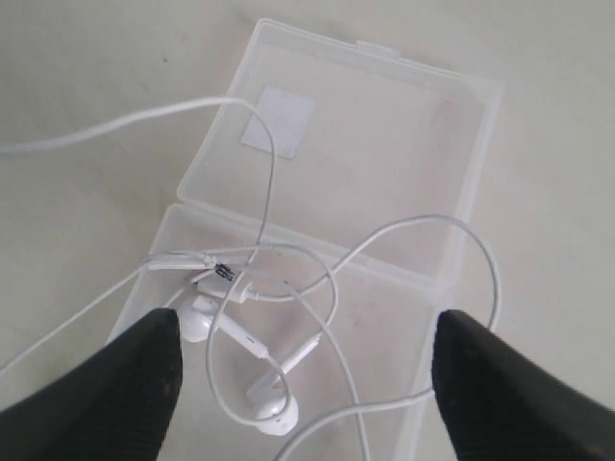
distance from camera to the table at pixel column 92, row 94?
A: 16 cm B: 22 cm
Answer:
B
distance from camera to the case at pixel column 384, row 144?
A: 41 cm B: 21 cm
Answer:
B
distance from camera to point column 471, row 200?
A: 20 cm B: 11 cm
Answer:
A
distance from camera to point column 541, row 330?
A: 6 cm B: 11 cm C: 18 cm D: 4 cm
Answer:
C
